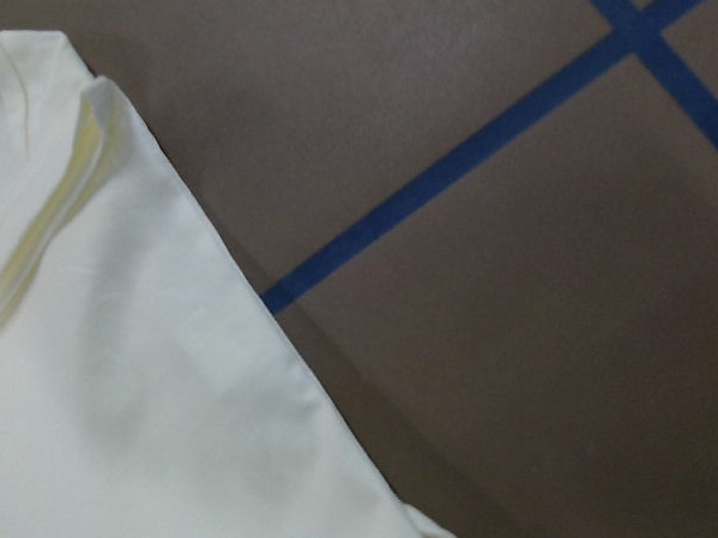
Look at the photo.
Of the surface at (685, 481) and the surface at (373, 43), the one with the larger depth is the surface at (373, 43).
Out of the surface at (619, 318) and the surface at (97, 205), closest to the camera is the surface at (619, 318).
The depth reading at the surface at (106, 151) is 21.7 cm.
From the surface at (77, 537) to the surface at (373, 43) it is 22.2 cm.
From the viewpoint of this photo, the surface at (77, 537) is 21.7 cm away.
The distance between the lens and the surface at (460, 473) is 19.2 cm.
